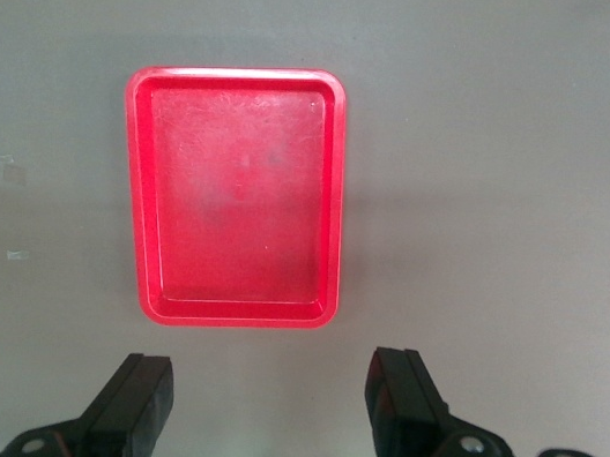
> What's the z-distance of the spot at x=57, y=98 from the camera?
Around 21.9 inches.
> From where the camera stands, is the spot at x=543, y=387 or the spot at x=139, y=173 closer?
The spot at x=139, y=173.
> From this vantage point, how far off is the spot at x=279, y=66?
Around 21.5 inches.
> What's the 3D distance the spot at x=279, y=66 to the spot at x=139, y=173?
Just about 8.6 inches.
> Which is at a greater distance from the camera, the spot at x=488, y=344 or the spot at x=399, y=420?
The spot at x=488, y=344 is the more distant one.
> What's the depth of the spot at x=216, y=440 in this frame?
I'd say 27.0 inches.
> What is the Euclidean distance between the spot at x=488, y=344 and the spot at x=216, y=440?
About 16.9 inches apart.
